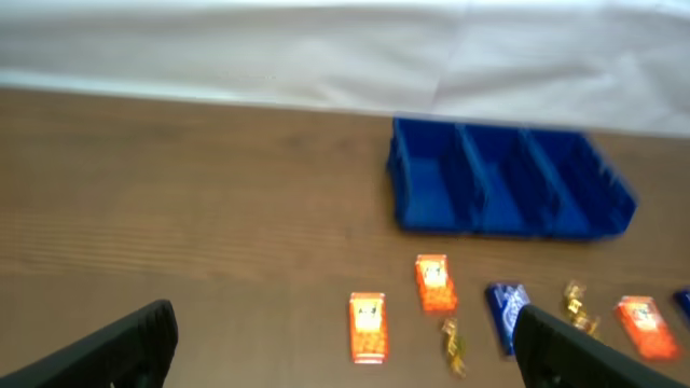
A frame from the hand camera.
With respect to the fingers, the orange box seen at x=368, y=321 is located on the right.
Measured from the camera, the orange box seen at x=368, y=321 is 375 millimeters away.
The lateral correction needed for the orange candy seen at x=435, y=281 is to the right.
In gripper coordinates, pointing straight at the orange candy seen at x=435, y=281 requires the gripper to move down.
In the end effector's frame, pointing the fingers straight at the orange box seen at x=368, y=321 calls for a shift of 19 millimeters to the right and 215 millimeters down.
